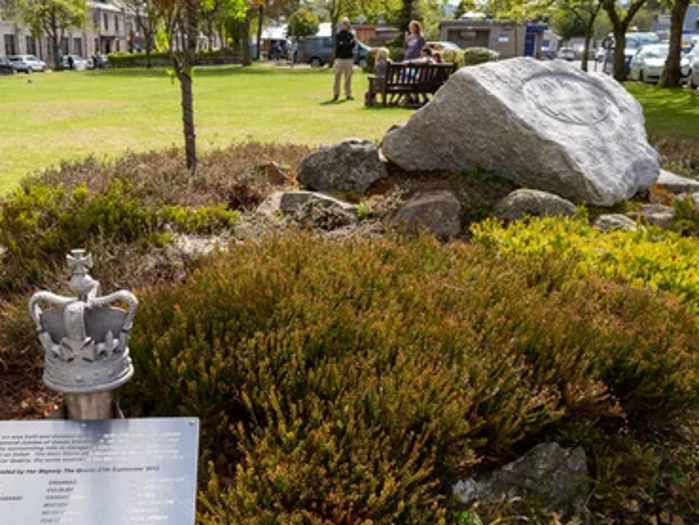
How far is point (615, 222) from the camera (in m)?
5.818
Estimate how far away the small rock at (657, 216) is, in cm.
618.2
